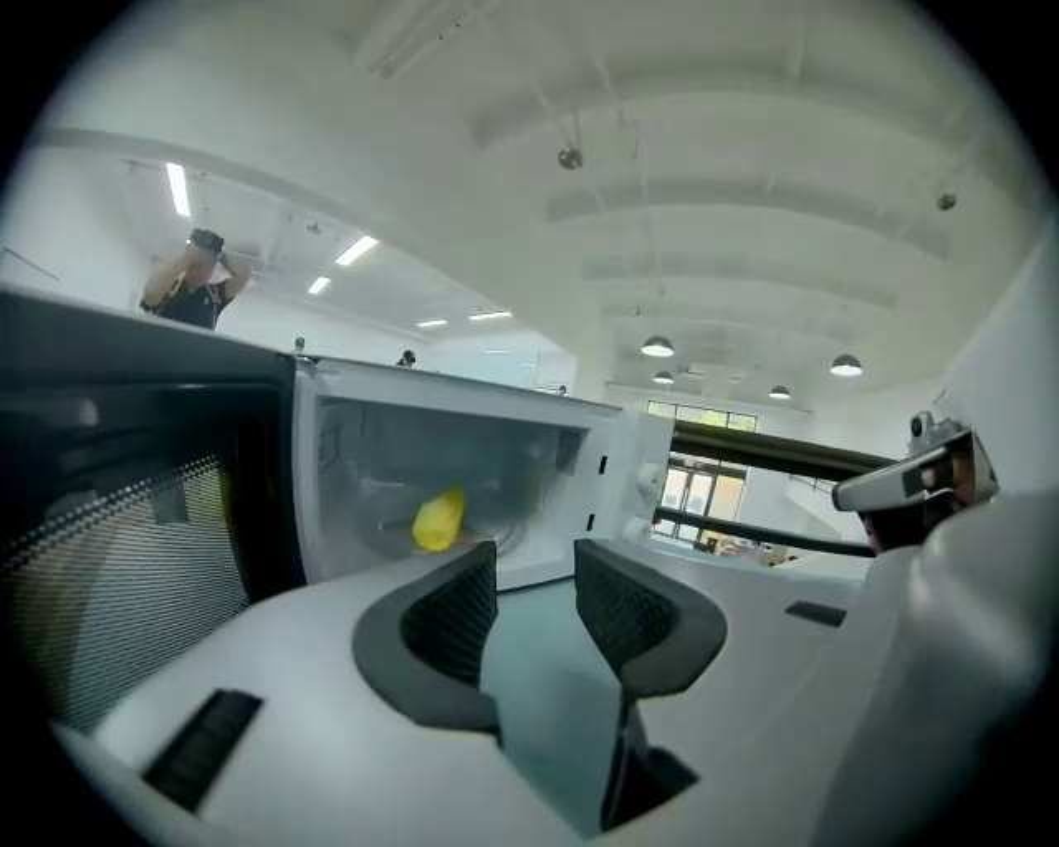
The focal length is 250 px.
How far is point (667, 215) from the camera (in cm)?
234.2
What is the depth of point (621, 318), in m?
4.873
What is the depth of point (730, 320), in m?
3.784
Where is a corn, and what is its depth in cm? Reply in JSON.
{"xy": [439, 518], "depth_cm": 27.2}
